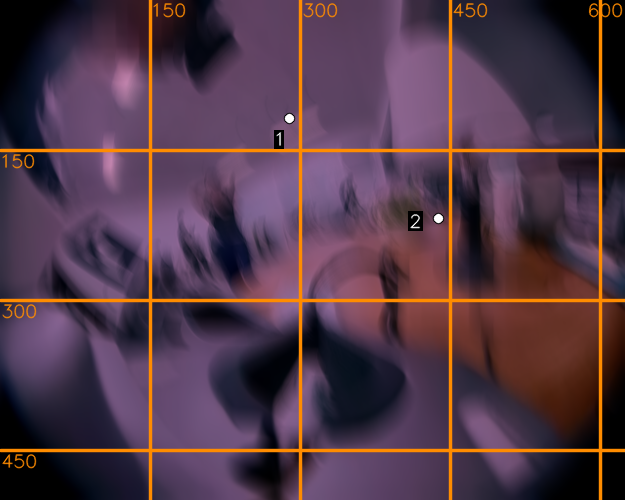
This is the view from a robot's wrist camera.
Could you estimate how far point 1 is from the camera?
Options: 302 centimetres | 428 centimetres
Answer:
302 centimetres
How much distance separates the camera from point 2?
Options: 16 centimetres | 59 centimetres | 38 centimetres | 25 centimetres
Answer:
59 centimetres
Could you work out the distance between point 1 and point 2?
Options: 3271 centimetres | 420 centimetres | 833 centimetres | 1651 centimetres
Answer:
420 centimetres
